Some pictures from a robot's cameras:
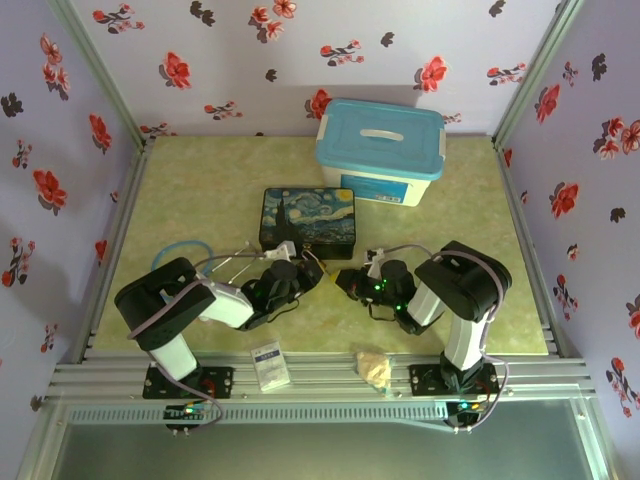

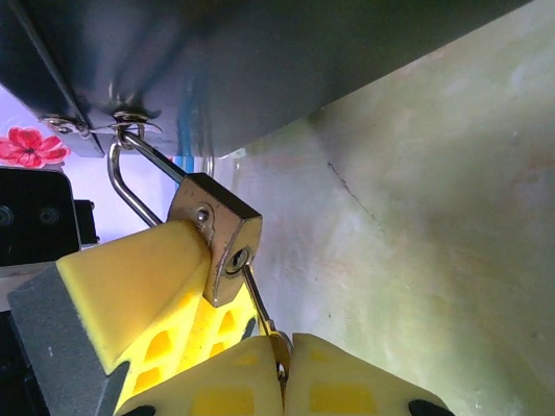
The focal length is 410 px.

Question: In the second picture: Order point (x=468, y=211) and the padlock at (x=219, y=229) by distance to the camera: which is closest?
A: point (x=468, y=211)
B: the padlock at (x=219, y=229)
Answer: A

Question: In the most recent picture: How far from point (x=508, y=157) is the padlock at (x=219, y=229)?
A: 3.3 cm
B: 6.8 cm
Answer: B

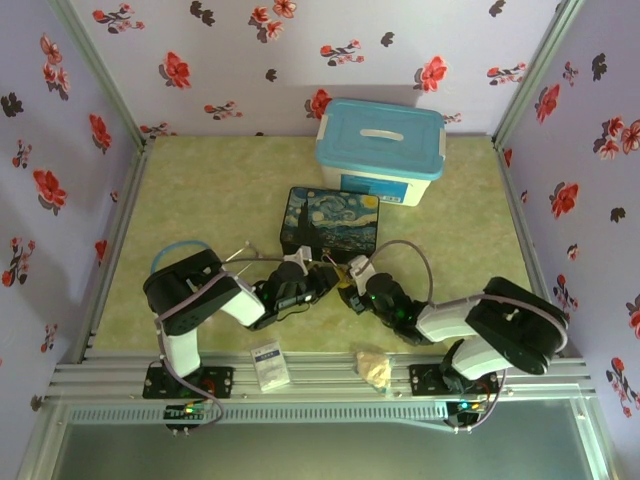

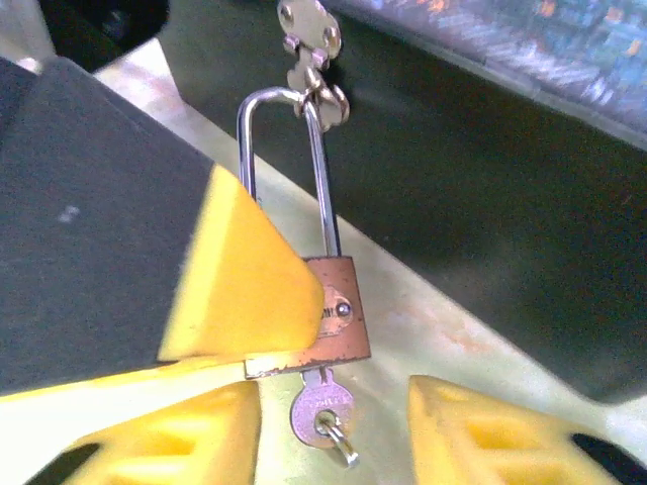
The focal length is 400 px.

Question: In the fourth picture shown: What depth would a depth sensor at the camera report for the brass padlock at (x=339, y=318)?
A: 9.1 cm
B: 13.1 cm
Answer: A

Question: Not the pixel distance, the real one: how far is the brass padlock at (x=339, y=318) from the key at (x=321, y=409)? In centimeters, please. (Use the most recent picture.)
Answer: 2.2 cm

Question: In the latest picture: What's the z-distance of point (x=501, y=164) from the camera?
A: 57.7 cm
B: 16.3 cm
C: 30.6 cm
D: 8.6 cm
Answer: D

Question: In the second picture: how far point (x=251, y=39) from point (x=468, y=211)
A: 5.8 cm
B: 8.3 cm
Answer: A

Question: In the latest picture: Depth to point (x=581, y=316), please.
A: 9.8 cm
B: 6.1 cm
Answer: A

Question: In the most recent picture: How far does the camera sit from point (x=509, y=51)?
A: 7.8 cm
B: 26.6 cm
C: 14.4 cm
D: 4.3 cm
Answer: A

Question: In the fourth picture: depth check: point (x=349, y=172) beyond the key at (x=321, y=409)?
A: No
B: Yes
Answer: B

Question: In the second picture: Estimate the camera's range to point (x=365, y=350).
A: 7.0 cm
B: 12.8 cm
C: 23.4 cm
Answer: B

